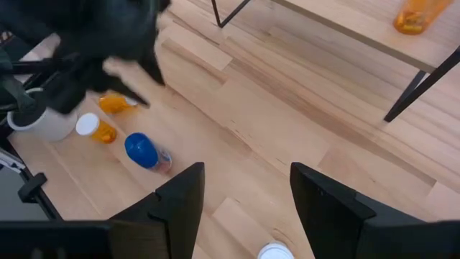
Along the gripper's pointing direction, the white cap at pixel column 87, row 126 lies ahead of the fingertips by 31.0 centimeters.
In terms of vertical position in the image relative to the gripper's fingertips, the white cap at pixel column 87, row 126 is further up.
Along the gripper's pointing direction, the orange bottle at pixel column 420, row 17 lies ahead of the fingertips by 20.5 centimeters.
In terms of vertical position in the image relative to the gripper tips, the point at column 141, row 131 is further up.
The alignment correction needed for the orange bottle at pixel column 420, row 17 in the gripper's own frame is 21.5 centimeters to the right and 8.5 centimeters up.
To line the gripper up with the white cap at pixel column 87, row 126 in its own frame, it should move 27.2 centimeters to the left and 8.9 centimeters down.
